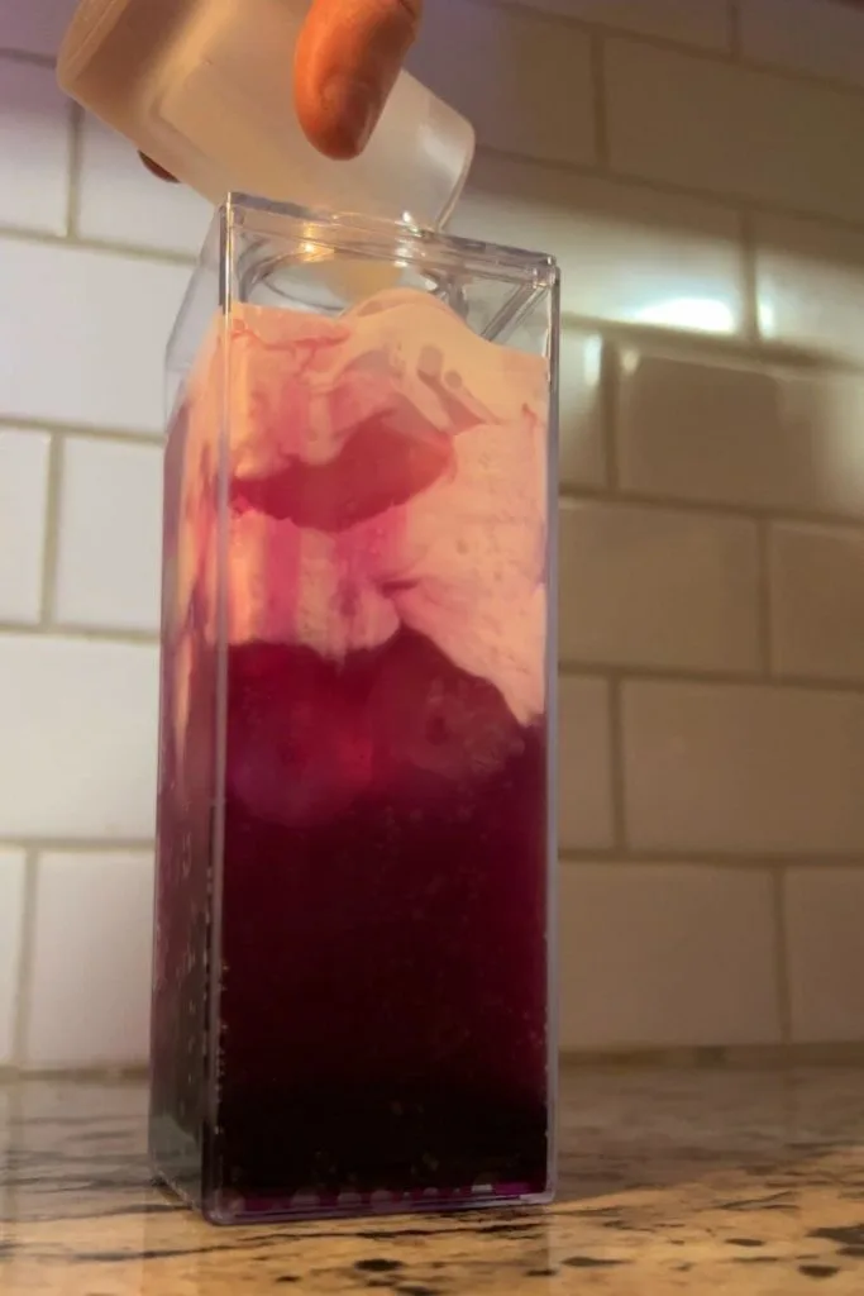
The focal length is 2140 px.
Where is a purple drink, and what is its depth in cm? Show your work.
Position in the image: (354, 771)
Opposite edges: (347, 1205), (373, 299)
Apparent size = √((373 - 347)² + (1205 - 299)²) = 906 px
Real size ≈ 15.0 cm
Distance = focal length × real size / apparent size = 2140 × 15.0 / 906 = 35.4 cm
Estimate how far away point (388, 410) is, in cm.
36.0
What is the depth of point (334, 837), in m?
0.35
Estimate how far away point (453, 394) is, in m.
0.36
